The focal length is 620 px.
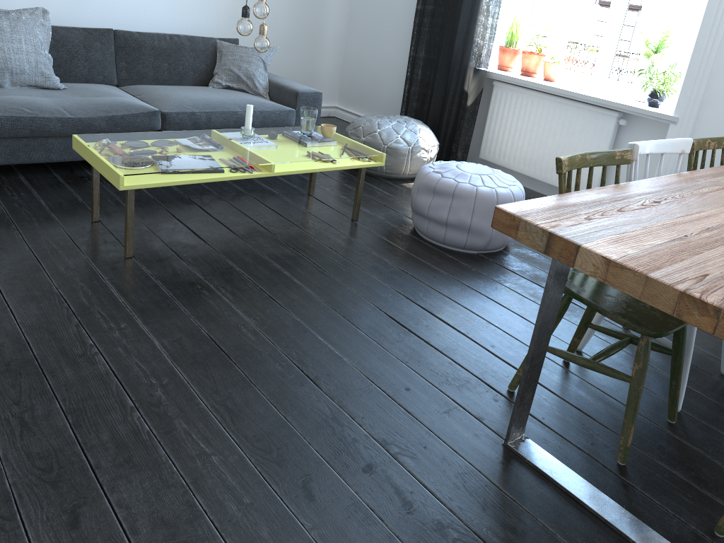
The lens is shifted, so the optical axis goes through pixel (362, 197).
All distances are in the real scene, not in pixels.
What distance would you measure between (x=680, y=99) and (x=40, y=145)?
3.56m

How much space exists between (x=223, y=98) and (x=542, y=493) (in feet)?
10.4

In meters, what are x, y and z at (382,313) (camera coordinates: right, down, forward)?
(0.08, 0.47, 2.50)

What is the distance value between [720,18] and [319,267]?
255cm

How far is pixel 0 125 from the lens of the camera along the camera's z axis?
3.14m

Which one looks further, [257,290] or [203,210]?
[203,210]

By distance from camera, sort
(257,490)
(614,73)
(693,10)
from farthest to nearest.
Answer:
(614,73) > (693,10) > (257,490)

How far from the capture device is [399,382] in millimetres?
2069

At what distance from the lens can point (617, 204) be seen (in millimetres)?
1850

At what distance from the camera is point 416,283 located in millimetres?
2803

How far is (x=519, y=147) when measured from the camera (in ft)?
14.7

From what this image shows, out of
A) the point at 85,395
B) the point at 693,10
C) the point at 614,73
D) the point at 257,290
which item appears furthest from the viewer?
the point at 614,73

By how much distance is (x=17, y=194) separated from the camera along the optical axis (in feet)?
10.2

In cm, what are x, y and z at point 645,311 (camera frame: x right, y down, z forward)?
(83, 33, 182)

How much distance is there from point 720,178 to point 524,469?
1.41 meters

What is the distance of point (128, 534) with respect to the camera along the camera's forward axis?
1.38 meters

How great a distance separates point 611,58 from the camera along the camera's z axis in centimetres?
437

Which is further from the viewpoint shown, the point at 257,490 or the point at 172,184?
the point at 172,184

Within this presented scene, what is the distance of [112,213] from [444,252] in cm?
166

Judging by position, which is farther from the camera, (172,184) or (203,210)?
(203,210)

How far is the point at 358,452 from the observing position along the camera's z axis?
1.73 metres

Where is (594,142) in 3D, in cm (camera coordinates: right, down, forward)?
(151, -36, 404)

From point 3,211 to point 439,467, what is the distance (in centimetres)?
232
